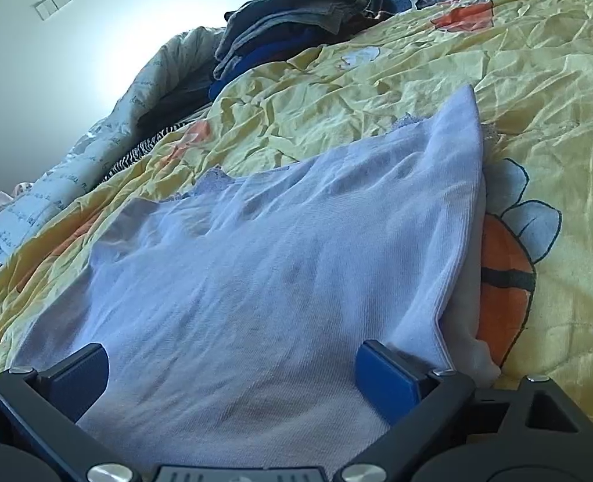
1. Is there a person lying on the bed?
No, nobody is visible.
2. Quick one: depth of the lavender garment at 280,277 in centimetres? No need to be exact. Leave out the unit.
21
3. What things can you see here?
Lavender garment, yellow printed bedspread, stacked dark fabrics, light patterned cover, pale wall, gripper fingers.
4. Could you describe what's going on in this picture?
A pale lavender piece of clothing with lacy trim lies on a wrinkled yellow bedspread printed with orange and blue cartoon-like shapes. Two dark gripper fingers with blue pads reach in from the bottom of the view. Behind it are a pile of dark folded fabric, a light patterned cover and a pale wall.
